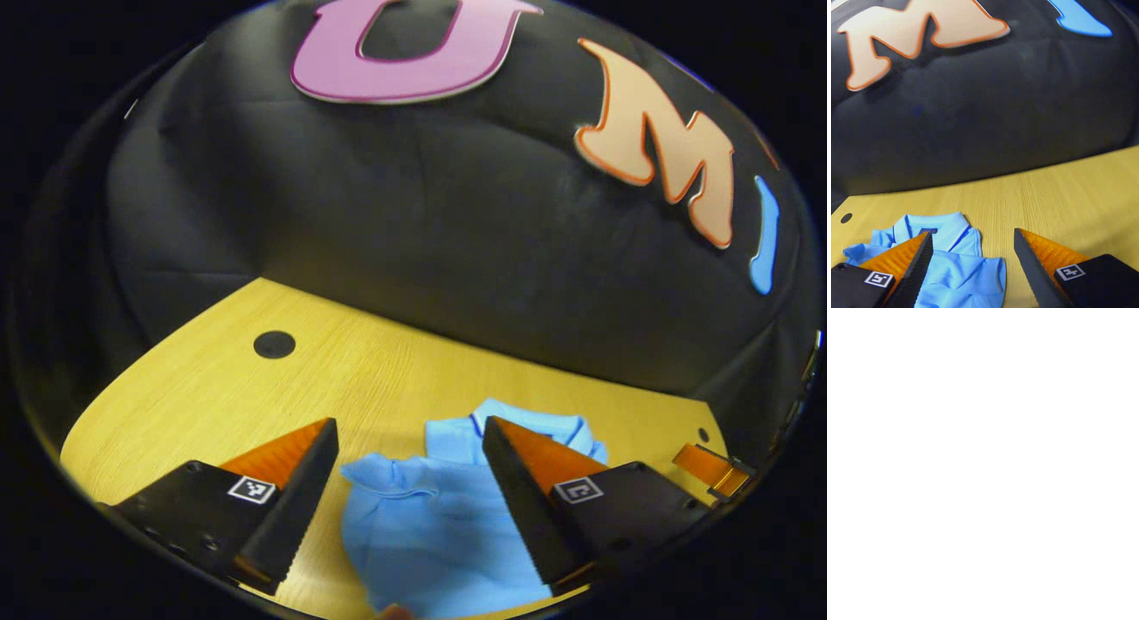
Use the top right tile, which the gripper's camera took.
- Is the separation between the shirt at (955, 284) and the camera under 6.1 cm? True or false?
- false
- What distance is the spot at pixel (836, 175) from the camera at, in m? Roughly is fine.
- ~0.37 m
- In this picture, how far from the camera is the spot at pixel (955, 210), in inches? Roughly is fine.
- ~12 in
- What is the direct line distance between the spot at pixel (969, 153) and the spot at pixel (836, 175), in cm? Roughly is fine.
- ~45 cm
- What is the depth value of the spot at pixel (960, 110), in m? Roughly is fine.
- ~0.30 m
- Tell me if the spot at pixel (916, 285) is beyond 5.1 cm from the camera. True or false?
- true
